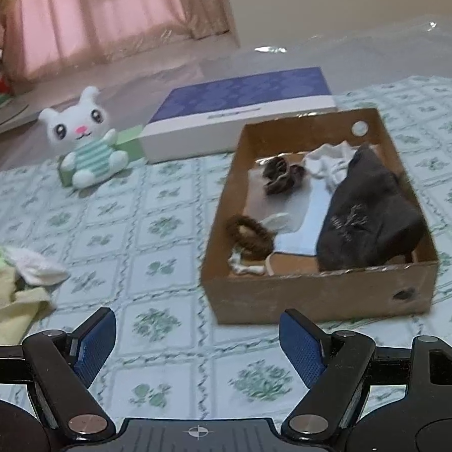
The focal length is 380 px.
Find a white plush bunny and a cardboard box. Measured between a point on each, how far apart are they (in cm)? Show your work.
White plush bunny: pixel (79, 132), depth ≈ 64.8 cm
Cardboard box: pixel (202, 118), depth ≈ 65.8 cm
Gap across the image ≈ 22.4 cm
Depth gap = 65.8 − 64.8 = 1.0 cm
Straight-line distance = √(gap across the image² + depth gap²) = √(22.4² + 1.0²) = 22.4 cm
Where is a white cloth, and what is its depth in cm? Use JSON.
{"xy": [37, 271], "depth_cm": 45.8}
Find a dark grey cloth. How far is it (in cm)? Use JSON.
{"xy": [370, 225], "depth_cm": 33.8}
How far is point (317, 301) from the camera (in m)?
0.317
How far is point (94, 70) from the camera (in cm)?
197.6
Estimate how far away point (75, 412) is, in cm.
6.0
